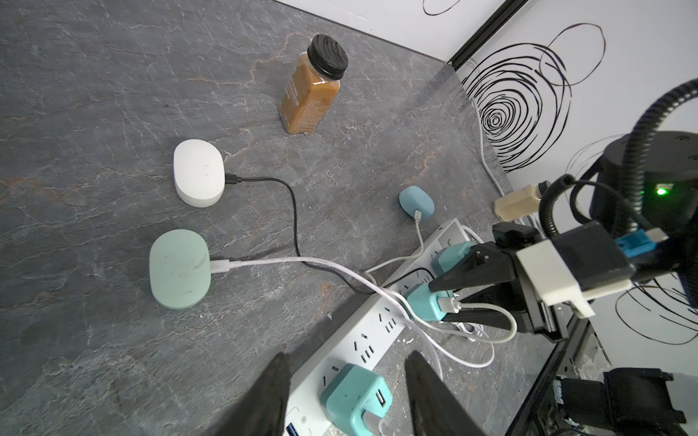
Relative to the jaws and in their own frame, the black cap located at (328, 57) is 2 centimetres left, 12 centimetres up and 23 centimetres forward.
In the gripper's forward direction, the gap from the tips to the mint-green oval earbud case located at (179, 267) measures 9 centimetres.
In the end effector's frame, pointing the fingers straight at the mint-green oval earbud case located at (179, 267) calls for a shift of 13 centimetres left and 3 centimetres down.
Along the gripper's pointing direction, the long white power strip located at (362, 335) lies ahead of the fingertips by 11 centimetres.
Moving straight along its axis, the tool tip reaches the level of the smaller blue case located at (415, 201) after 30 centimetres.
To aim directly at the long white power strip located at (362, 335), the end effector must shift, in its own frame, down.
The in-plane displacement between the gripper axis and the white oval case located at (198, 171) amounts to 13 centimetres left and 3 centimetres up.
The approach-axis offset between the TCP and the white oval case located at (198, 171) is 15 centimetres.
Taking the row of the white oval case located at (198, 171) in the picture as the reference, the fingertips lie below it.
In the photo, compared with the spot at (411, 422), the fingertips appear higher.
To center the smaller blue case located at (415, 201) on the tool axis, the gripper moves 11 centimetres right and 6 centimetres down.
